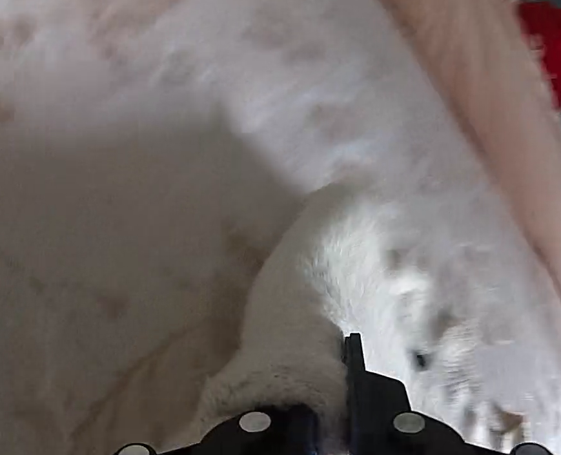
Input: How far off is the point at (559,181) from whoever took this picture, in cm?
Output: 65.2 cm
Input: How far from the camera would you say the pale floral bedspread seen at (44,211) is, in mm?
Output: 151 mm
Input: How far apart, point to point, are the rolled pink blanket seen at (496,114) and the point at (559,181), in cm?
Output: 19.7 cm
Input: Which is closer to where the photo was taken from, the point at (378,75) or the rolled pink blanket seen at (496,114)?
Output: the point at (378,75)
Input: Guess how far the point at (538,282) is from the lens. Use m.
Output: 0.643 m
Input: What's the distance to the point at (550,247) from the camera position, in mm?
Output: 700 mm
